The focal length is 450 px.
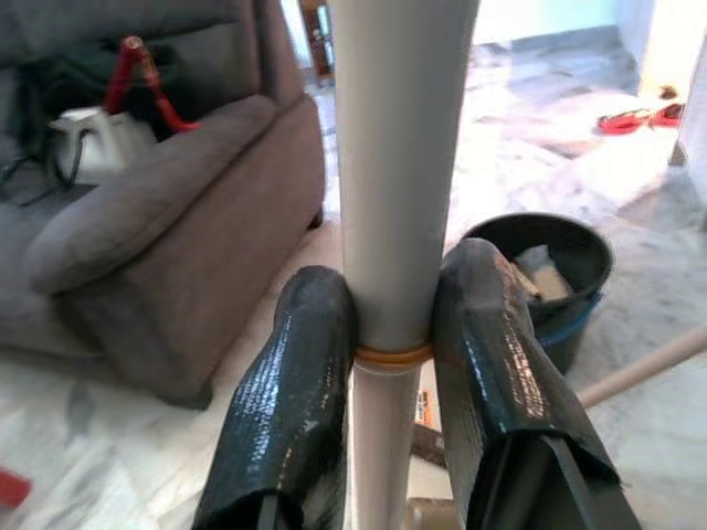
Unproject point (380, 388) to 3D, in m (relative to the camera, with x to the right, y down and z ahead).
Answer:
(0.006, 0.031, 0.109)

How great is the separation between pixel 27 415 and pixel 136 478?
16.50 inches

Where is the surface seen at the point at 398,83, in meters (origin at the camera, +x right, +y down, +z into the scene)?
(0.006, -0.026, 0.066)

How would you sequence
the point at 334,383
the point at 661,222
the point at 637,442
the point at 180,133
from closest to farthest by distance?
1. the point at 334,383
2. the point at 637,442
3. the point at 180,133
4. the point at 661,222

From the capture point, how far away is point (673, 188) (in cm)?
134.3

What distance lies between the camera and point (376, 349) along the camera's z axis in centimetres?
9.8

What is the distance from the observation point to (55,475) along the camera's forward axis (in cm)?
96.5

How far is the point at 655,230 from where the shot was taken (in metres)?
1.21

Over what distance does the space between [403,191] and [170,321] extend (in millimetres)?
869

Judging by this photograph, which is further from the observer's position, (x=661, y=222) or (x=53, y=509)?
(x=661, y=222)

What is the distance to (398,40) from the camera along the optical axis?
0.06 m

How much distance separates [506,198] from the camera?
4.843 ft

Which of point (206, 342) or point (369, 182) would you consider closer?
point (369, 182)

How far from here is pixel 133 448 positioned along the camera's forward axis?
3.227ft

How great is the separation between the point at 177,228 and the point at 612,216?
3.845ft

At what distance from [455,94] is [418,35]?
0.01 meters

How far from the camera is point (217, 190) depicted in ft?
3.05

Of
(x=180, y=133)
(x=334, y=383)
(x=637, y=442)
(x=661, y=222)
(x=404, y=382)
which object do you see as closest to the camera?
(x=334, y=383)

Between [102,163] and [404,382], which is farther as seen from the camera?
[102,163]

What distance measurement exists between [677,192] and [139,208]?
4.735ft

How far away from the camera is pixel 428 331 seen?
0.324ft

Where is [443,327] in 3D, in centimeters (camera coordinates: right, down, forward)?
(1.7, 1.3, 8.8)

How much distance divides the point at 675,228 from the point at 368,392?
1.40 meters
